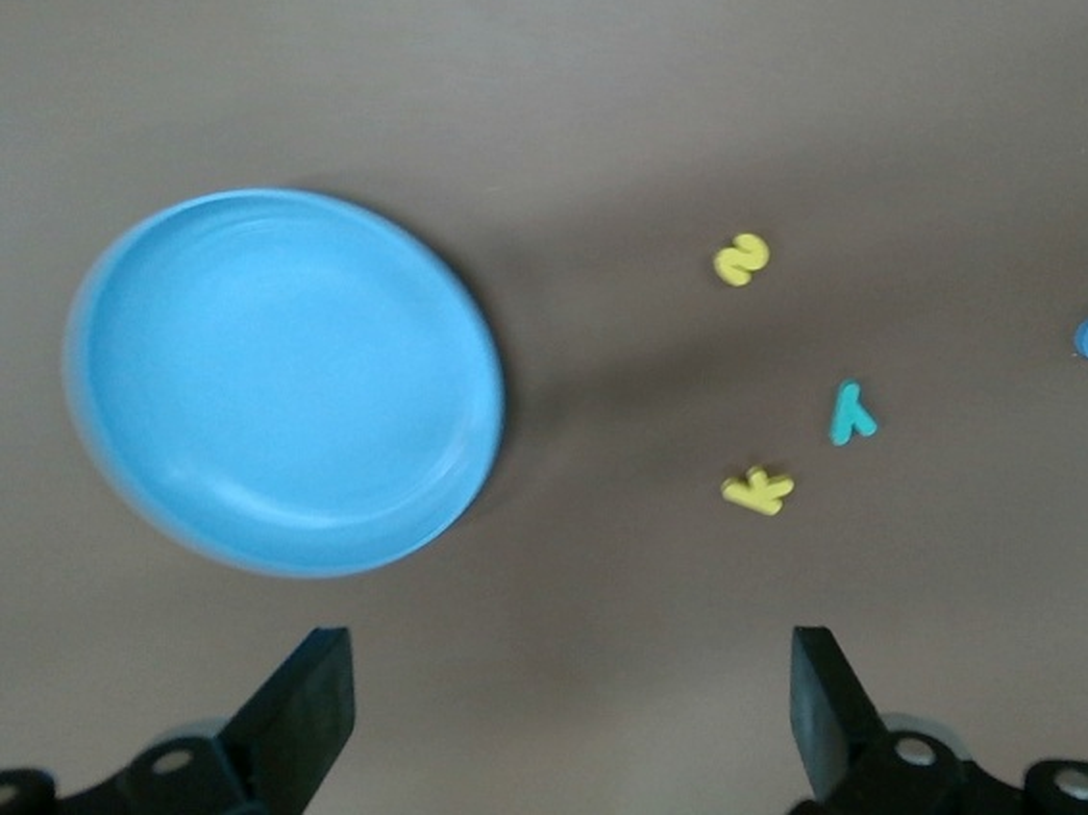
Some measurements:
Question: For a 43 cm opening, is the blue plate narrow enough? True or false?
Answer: True

